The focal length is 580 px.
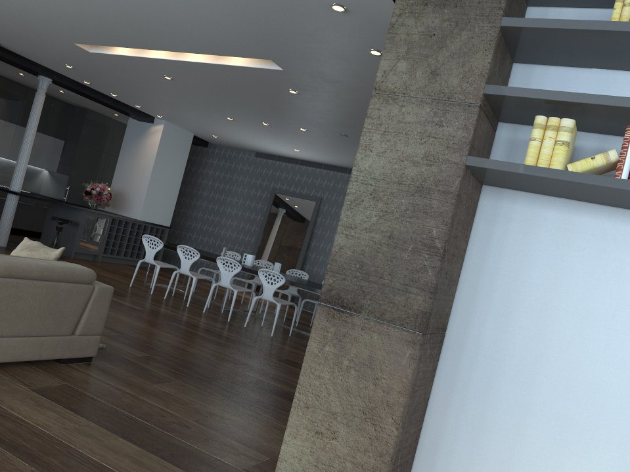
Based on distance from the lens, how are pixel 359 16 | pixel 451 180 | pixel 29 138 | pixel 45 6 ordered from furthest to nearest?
1. pixel 29 138
2. pixel 45 6
3. pixel 359 16
4. pixel 451 180

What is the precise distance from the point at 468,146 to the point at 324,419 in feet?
4.42

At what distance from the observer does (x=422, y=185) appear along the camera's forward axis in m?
2.55

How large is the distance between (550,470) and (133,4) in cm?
496

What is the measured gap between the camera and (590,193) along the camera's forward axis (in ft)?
7.97

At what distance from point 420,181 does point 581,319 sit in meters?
0.93

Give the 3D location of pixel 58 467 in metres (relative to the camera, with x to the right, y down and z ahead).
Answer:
(-1.15, 1.04, 2.61)

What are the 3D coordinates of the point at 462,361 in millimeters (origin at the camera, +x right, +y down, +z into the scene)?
(699, 594, 2766)

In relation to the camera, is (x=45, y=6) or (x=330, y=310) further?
(x=45, y=6)

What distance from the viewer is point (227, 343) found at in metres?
6.40

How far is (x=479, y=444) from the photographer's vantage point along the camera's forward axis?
2.68 m

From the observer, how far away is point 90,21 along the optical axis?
20.2 ft

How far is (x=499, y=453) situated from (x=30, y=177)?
12.5 m

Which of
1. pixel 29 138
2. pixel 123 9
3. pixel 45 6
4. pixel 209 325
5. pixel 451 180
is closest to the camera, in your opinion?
pixel 451 180

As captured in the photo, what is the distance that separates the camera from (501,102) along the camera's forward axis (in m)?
2.55

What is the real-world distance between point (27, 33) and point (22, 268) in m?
5.03

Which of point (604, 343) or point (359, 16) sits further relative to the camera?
point (359, 16)

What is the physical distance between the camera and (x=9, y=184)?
12269 mm

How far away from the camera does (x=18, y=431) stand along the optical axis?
9.39ft

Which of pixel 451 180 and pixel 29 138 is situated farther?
pixel 29 138

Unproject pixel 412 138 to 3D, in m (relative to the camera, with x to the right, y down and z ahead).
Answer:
(0.43, -0.43, 2.59)

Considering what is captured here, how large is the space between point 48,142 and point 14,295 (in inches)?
390

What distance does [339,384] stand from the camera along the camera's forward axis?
8.49 feet
